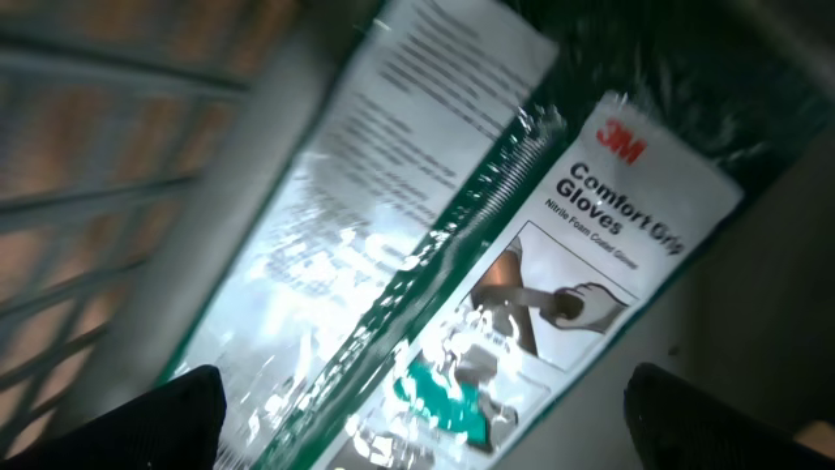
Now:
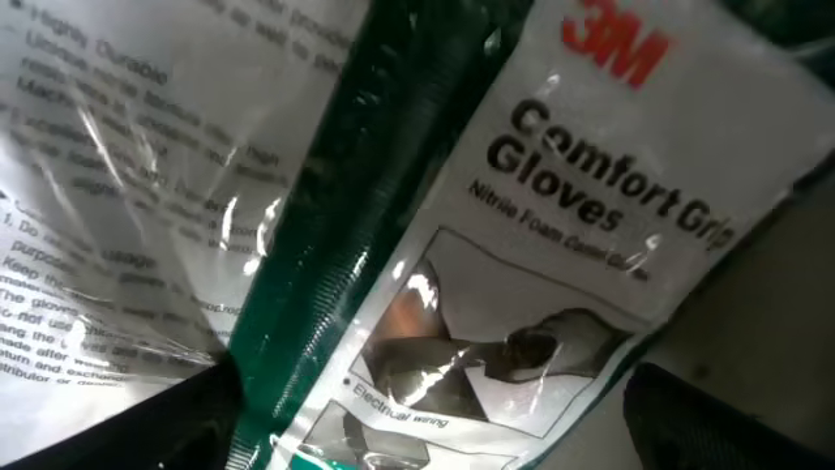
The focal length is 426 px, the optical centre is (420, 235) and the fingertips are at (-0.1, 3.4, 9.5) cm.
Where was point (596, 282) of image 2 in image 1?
[608, 266]
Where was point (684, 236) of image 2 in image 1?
[654, 243]
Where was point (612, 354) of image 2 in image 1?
[616, 318]
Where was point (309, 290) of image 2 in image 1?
[448, 249]
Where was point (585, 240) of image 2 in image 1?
[601, 237]
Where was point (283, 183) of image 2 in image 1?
[453, 187]
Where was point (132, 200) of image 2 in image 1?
[372, 188]
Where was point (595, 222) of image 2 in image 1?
[607, 227]
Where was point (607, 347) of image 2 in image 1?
[613, 313]
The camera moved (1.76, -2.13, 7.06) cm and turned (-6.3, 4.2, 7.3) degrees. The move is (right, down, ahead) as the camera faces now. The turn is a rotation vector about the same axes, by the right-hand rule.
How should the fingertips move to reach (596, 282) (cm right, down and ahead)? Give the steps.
In image 1: (608, 266)
Lens distortion: small
Without the rotation = (608, 266) rotated by (6.3, -4.2, -7.3) degrees = (571, 197)
Parallax in y = 197 - 282 = -85 px
Pixels from centre = 197 - 235 = -38 px
Depth = (focal length * move down - pixels from centre * move ahead) / parallax = (426 * (-2.13) - (-38) * 7.06) / (-85) = (-907.38 - (-268.28)) / (-85) = -639.1 / (-85) = 7.5 cm
Right of the camera = (x - centre x) * depth / focal length = (596 - 420) * 7.5 / 426 = 3.1 cm
Down from the camera = (y - centre y) * depth / focal length = (282 - 235) * 7.5 / 426 = 0.8 cm
Offset = (right, down, depth) - fingertips = (3.1, 0.8, 7.5) - (-0.1, 3.4, 9.5) = (3.2, -2.6, -2.0) cm
Between the fingers? no
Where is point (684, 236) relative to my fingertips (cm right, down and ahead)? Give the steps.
In image 1: (654, 243)
Lens distortion: small
Without the rotation = (654, 243) rotated by (6.3, -4.2, -7.3) degrees = (613, 170)
Parallax in x = 613 - 684 = -71 px
Pixels from centre = 613 - 420 = 193 px
Depth = (focal length * move right - pixels from centre * move ahead) / parallax = (426 * 1.76 - 193 * 7.06) / (-71) = (749.76 - 1362.58) / (-71) = -612.82 / (-71) = 8.6 cm
Right of the camera = (x - centre x) * depth / focal length = (684 - 420) * 8.6 / 426 = 5.3 cm
Down from the camera = (y - centre y) * depth / focal length = (236 - 235) * 8.6 / 426 = 0.0 cm
Offset = (right, down, depth) - fingertips = (5.3, 0.0, 8.6) - (-0.1, 3.4, 9.5) = (5.4, -3.4, -0.9) cm
Between the fingers? no
